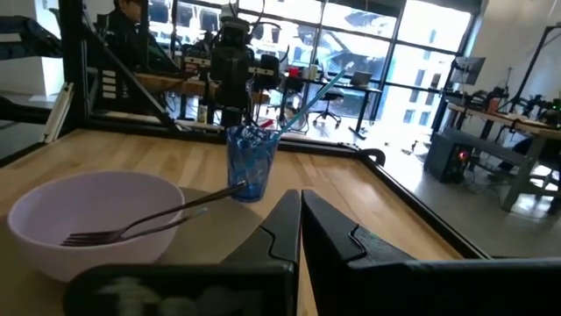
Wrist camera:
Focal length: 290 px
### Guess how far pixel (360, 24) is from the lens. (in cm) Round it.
It's about 439 cm away.

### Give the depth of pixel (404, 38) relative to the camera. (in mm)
4503 mm, roughly.

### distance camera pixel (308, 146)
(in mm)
I'd estimate 786 mm.

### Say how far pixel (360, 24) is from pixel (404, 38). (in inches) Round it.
~30 in

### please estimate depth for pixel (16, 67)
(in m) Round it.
Looks like 3.11 m.

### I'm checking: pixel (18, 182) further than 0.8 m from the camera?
No

